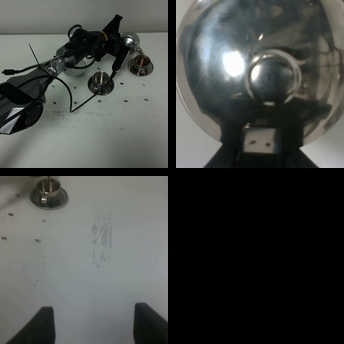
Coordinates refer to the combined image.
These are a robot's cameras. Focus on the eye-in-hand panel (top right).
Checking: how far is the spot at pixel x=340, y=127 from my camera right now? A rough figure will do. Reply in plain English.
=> Roughly 0.19 m from the viewpoint.
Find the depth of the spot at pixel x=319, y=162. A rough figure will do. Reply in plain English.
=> I'd estimate 0.23 m.
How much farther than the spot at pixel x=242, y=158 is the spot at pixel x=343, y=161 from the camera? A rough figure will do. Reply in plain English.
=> The spot at pixel x=343, y=161 is farther by 0.11 m.
